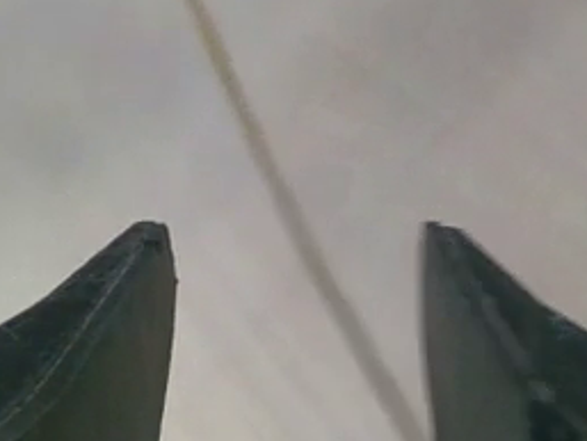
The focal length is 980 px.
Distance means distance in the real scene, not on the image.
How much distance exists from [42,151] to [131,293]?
19.9 cm

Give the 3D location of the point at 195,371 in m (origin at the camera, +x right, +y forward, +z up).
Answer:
(-0.028, 0.281, -0.042)

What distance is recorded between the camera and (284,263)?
27.7 cm

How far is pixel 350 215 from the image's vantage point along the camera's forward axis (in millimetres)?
273

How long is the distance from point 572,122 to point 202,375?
0.123 meters

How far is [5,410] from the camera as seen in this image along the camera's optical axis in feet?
0.263

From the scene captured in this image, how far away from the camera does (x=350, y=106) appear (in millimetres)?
277

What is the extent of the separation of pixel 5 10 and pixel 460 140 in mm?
154

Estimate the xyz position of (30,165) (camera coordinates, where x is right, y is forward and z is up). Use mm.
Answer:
(-81, 303, 17)

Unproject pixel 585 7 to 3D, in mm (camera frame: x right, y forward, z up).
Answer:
(79, 261, 58)

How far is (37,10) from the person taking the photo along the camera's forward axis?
0.310m

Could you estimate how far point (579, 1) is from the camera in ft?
0.859

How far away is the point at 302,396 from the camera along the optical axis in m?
0.271

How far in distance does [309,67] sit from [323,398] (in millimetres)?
93

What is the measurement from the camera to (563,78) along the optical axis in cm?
26.1

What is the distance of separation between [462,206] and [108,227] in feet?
0.344

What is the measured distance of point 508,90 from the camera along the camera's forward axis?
265 millimetres

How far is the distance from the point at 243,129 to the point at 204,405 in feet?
0.258
